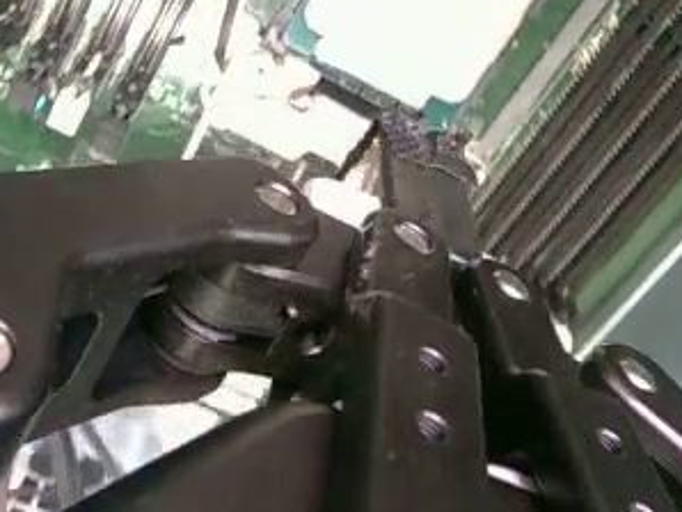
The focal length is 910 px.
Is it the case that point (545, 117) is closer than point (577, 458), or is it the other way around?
point (577, 458)

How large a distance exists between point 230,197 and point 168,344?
0.75 inches

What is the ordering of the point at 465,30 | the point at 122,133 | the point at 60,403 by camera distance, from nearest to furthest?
the point at 60,403 → the point at 465,30 → the point at 122,133

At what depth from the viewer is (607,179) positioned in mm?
228

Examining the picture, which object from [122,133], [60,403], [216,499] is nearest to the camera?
[216,499]

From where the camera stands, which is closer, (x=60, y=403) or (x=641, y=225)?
(x=60, y=403)

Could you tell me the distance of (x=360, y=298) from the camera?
0.341 ft

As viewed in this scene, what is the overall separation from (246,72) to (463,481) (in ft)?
0.488

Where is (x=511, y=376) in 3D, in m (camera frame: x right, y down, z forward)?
(0.020, 0.014, 0.106)

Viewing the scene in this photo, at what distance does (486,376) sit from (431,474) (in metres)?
0.036

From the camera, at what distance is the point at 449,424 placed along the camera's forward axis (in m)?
0.085

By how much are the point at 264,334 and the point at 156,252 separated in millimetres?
22

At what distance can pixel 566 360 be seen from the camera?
116 mm

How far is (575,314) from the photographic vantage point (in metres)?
0.242

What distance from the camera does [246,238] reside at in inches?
4.27

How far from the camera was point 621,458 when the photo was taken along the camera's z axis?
93 millimetres

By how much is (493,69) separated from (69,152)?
10.7 cm

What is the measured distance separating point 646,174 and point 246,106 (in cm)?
10.1

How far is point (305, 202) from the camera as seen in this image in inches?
4.76

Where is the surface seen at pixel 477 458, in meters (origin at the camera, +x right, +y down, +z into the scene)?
(0.012, 0.018, 0.082)

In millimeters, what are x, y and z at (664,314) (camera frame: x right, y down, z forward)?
(82, 15, 229)

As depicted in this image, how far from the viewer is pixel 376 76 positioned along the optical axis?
208 mm

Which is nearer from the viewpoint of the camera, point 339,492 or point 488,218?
point 339,492
